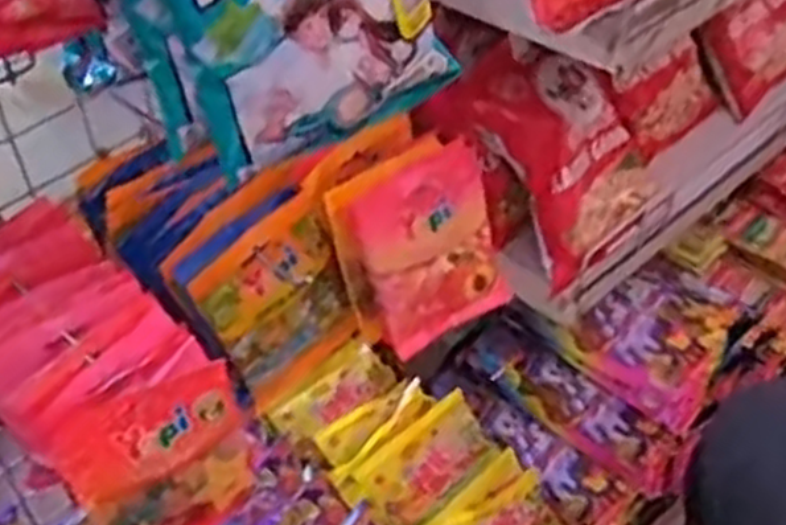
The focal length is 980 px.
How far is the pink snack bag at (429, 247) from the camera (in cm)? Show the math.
Edges: (390, 157), (444, 335)
Real span ≈ 13.5 cm
Span in pixels = √((444 − 390)² + (335 − 157)²) = 186 px
Distance from the camera = focal length × real span ÷ span in pixels = 980 × 13.5 ÷ 186 = 71.1 cm
